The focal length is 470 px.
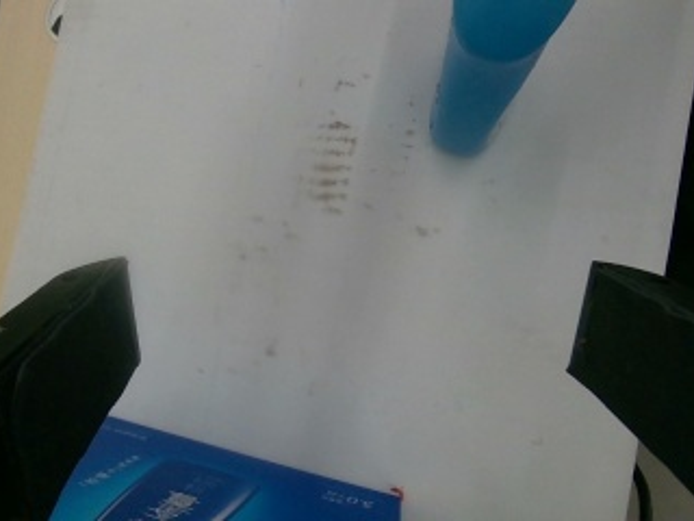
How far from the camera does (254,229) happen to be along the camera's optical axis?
0.361m

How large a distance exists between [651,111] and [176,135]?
1.149 feet

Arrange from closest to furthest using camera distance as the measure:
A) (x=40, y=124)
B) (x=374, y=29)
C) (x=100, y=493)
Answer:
(x=100, y=493), (x=374, y=29), (x=40, y=124)

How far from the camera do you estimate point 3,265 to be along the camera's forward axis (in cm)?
39.5

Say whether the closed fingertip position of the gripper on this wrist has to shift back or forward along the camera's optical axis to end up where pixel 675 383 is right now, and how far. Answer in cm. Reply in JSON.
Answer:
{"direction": "back", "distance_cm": 4.1}

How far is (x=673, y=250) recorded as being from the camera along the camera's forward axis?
0.443 m

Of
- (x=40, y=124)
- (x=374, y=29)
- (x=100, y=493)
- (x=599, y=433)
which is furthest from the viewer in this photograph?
(x=40, y=124)

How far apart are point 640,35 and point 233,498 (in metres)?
0.411

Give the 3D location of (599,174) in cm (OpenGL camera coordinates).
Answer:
(17.4, 5.9, -34.0)

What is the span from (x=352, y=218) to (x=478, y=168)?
0.319 feet

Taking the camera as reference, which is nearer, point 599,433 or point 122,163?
point 599,433

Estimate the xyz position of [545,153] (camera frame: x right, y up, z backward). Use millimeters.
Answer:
(139, 76, -345)

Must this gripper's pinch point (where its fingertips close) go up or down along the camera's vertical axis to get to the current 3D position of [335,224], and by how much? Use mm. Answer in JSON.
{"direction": "up", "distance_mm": 33}

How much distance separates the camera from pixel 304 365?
1.141 ft

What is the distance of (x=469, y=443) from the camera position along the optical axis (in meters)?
0.332

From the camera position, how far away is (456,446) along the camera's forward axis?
33.3cm

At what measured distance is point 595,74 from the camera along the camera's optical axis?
346mm

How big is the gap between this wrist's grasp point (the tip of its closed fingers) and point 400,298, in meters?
0.236

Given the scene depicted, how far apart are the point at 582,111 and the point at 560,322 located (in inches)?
5.85

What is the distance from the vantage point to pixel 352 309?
348mm

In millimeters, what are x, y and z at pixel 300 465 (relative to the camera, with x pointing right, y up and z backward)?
(-35, -150, -342)

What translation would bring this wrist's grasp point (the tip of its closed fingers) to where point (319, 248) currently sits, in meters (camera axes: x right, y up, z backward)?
(-0.021, 0.015, -0.241)

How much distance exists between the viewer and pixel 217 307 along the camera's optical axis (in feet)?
1.176

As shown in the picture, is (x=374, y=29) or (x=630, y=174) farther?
(x=374, y=29)

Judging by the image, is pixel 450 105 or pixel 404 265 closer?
pixel 450 105

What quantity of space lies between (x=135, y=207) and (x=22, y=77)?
19.1 centimetres

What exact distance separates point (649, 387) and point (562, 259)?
0.919ft
